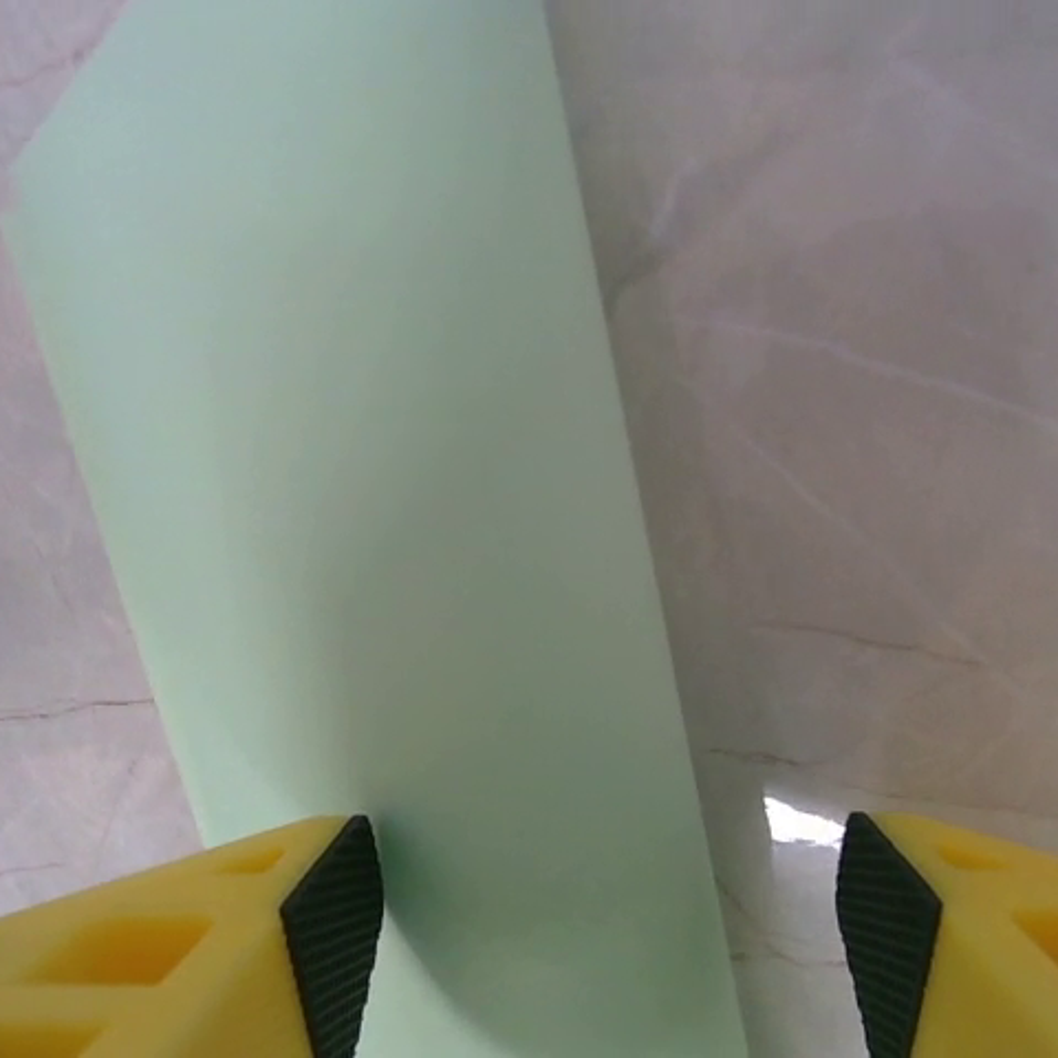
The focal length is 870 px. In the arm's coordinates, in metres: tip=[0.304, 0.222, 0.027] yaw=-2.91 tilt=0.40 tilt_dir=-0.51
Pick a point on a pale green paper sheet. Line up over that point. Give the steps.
Pale green paper sheet: at (298, 221)
Going straight down, the gripper lands at: (626, 824)
Error right in the picture ≈ -0.036 m
Error up in the picture ≈ 0.068 m
Picture right, in the arm's axes = (cos(yaw), sin(yaw)) = (cos(-2.91), sin(-2.91)) = (-0.973, -0.230)
Picture up, in the arm's axes = (-sin(yaw), cos(yaw)) = (0.230, -0.973)
Move = error right · picture right + error up · picture up = -0.036 · (-0.973, -0.230) + 0.068 · (0.230, -0.973) = (0.051, -0.058) m
Goal = tip + move = (0.304, 0.222) + (0.051, -0.058) = (0.355, 0.164) m
Length of the move = √(0.051² + (-0.058)²) = 0.077 m
Lined up before the move (within 0.02 m)? 0.077 ≥ 0.02, so no
